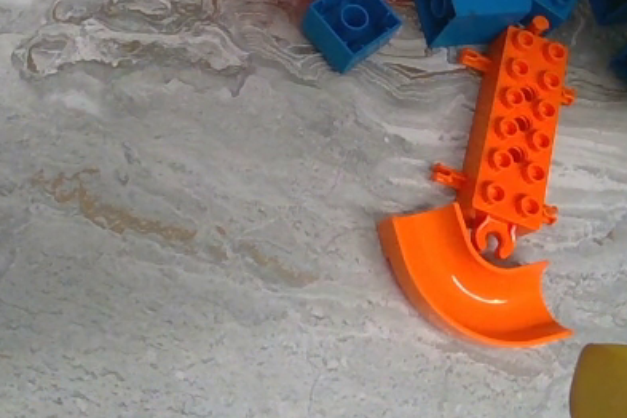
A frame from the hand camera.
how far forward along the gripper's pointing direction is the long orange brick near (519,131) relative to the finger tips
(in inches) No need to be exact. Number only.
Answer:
7
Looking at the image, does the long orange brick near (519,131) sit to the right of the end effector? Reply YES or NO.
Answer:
YES.
